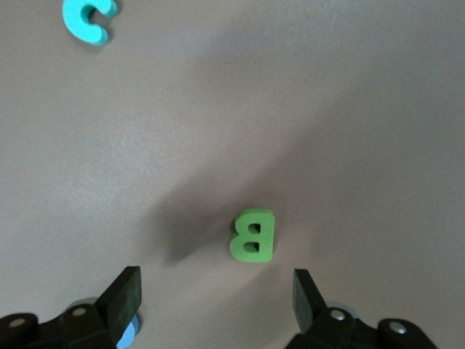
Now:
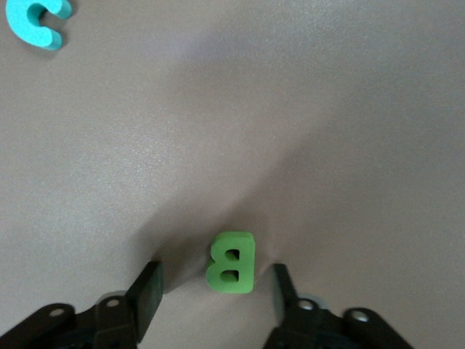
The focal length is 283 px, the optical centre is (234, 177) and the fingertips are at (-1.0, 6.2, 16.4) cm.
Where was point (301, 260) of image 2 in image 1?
[315, 235]
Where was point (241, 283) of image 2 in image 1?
[261, 253]
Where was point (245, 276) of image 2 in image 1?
[265, 247]
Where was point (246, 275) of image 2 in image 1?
[266, 246]
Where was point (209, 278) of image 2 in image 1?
[233, 249]
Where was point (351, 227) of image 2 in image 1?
[361, 206]
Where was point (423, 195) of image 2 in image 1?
[426, 178]
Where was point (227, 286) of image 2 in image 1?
[249, 255]
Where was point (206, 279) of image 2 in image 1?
[230, 249]
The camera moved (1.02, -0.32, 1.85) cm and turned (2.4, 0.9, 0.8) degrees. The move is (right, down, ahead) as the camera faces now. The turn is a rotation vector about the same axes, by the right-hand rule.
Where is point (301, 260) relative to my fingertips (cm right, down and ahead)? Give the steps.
In image 1: (315, 235)
Lens distortion: small
With the camera's turn undone = (315, 235) rotated by (-2.4, -0.9, -0.8) degrees = (312, 246)
Shift in y = 246 - 260 = -14 px
Pixels from centre = 246 - 177 = 69 px
Depth = (focal length * move down - pixels from centre * move ahead) / shift = (283 * (-0.32) - 69 * 1.85) / (-14) = (-90.56 - 127.65) / (-14) = -218.21 / (-14) = 15.6 cm
Right of the camera = (x - centre x) * depth / focal length = (301 - 234) * 15.6 / 283 = 3.7 cm
Down from the camera = (y - centre y) * depth / focal length = (260 - 177) * 15.6 / 283 = 4.6 cm
Offset = (right, down, depth) - fingertips = (3.7, 4.6, 15.6) - (-1.0, 6.2, 16.4) = (4.7, -1.6, -0.8) cm
Between the fingers? maybe
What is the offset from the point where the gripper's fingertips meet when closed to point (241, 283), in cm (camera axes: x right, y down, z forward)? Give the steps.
In image 1: (261, 253)
Lens distortion: small
With the camera's turn undone = (261, 253) rotated by (-2.4, -0.9, -0.8) degrees = (258, 265)
Shift in y = 265 - 283 = -18 px
Pixels from centre = 265 - 177 = 88 px
Depth = (focal length * move down - pixels from centre * move ahead) / shift = (283 * (-0.32) - 88 * 1.85) / (-18) = (-90.56 - 162.8) / (-18) = -253.36 / (-18) = 14.1 cm
Right of the camera = (x - centre x) * depth / focal length = (241 - 234) * 14.1 / 283 = 0.3 cm
Down from the camera = (y - centre y) * depth / focal length = (283 - 177) * 14.1 / 283 = 5.3 cm
Offset = (right, down, depth) - fingertips = (0.3, 5.3, 14.1) - (-1.0, 6.2, 16.4) = (1.3, -0.9, -2.3) cm
Between the fingers? maybe
